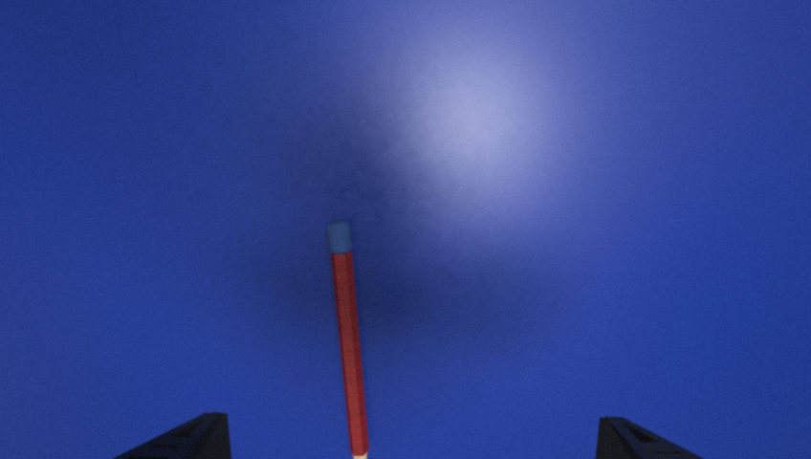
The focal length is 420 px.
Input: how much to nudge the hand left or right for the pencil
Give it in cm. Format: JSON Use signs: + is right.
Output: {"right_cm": -3.0}
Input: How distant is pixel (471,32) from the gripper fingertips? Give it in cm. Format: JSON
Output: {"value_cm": 16.3}
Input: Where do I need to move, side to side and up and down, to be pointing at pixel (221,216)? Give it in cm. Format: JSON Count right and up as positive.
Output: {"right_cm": -9.3, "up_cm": 3.2}
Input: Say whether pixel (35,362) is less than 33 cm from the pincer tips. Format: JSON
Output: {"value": true}
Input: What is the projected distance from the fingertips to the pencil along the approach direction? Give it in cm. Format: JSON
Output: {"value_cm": 10.6}
